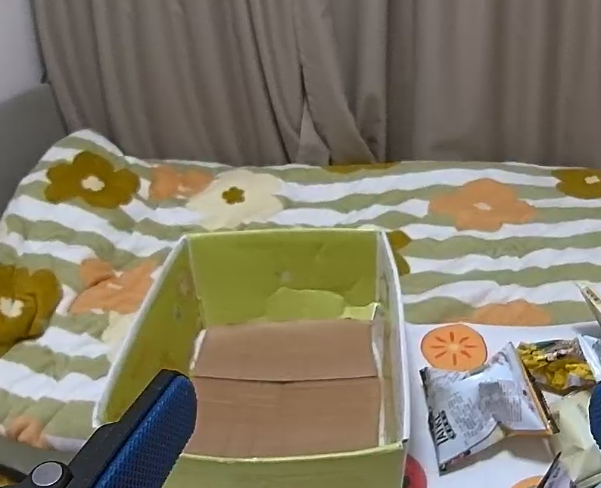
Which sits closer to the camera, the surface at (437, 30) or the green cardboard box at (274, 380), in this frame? green cardboard box at (274, 380)
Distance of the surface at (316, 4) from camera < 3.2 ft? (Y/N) N
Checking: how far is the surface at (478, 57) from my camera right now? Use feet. 4.4
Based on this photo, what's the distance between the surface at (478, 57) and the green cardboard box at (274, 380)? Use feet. 4.1
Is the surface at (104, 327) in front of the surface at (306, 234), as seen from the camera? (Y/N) N
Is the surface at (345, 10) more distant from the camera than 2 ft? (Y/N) Y
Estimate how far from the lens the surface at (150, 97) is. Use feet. 5.3
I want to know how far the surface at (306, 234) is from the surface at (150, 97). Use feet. 4.2
